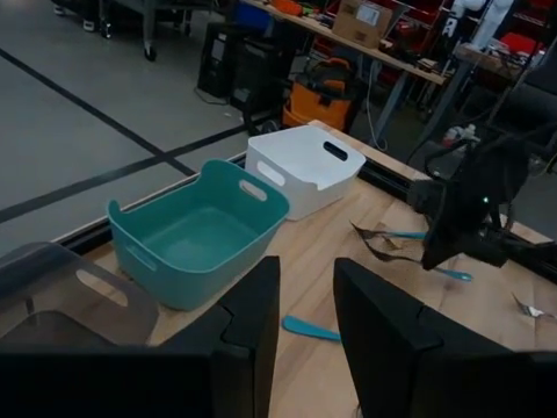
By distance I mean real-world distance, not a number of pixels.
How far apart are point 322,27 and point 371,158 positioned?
7.586 ft

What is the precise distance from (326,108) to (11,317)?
275.1 centimetres

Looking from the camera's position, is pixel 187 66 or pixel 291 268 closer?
pixel 291 268

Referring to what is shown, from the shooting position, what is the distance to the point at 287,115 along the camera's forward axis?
2.99 metres

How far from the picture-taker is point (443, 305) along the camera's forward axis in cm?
54.1

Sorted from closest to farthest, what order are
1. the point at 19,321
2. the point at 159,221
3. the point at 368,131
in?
1. the point at 19,321
2. the point at 159,221
3. the point at 368,131

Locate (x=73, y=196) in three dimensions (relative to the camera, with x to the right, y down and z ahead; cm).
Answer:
(-95.9, -5.7, 175.2)

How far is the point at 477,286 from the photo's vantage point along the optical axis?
604 millimetres

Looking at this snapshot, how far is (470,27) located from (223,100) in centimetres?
191.9

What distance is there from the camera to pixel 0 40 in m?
2.94

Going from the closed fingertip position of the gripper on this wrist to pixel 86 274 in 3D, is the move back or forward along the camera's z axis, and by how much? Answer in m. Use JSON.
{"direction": "forward", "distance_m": 0.259}

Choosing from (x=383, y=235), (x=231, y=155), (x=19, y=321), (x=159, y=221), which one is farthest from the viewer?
(x=231, y=155)

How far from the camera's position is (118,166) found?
6.719 feet

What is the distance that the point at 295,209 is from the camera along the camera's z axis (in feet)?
1.93

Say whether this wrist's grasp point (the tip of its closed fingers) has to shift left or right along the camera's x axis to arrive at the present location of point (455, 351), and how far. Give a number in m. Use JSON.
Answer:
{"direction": "right", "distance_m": 0.017}

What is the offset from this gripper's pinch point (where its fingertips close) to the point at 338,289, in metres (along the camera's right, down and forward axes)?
(0.006, 0.001, -0.010)

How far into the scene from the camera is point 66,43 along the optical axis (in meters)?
3.27

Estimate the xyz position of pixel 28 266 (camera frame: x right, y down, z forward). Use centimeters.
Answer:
(-21.3, 4.9, 31.6)

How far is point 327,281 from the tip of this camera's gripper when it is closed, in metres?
0.42

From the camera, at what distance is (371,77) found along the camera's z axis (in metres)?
3.09

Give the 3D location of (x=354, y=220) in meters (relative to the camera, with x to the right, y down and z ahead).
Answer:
(0.133, 0.019, 0.658)

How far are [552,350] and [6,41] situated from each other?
383.2 cm

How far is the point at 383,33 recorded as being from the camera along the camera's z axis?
2661mm

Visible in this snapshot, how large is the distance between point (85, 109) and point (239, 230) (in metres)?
2.37

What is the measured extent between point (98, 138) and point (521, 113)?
2252mm

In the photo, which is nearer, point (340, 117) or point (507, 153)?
point (507, 153)

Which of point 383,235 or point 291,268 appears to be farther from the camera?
point 383,235
